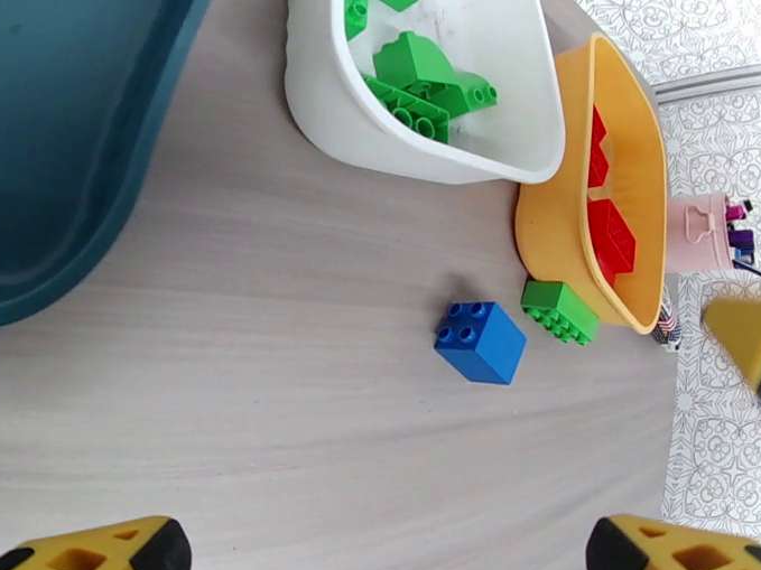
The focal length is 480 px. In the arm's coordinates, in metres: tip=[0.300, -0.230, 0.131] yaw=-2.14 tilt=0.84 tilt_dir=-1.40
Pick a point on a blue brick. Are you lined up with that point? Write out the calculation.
Blue brick: pixel (481, 342)
Spot straight below the gripper: (192, 456)
Gap right in the image ≈ 0.142 m
Gap up in the image ≈ 0.051 m
Image right, in the arm's axes = (cos(yaw), sin(yaw)) = (cos(-2.14), sin(-2.14)) = (-0.539, -0.842)
Image up, in the arm's axes = (-sin(yaw), cos(yaw)) = (0.842, -0.539)
Move = gap right * image right + gap up * image up = 0.142 * (-0.539, -0.842) + 0.051 * (0.842, -0.539) = (-0.034, -0.147) m
Goal = tip + move = (0.300, -0.230) + (-0.034, -0.147) = (0.266, -0.377) m
Length of the move = sqrt((-0.034)^2 + (-0.147)^2) = 0.151 m
Lined up (within 0.02 m)? 0.151 >= 0.02, so no
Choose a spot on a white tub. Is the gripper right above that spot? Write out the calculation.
White tub: pixel (359, 132)
Spot straight below the gripper: (192, 456)
Gap right in the image ≈ 0.049 m
Gap up in the image ≈ 0.135 m
Image right, in the arm's axes = (cos(yaw), sin(yaw)) = (cos(-2.14), sin(-2.14)) = (-0.539, -0.842)
Image up, in the arm's axes = (-sin(yaw), cos(yaw)) = (0.842, -0.539)
Move = gap right * image right + gap up * image up = 0.049 * (-0.539, -0.842) + 0.135 * (0.842, -0.539) = (0.087, -0.114) m
Goal = tip + move = (0.300, -0.230) + (0.087, -0.114) = (0.387, -0.344) m
Length of the move = sqrt(0.087^2 + (-0.114)^2) = 0.143 m
Lined up (within 0.02 m)? 0.143 >= 0.02, so no
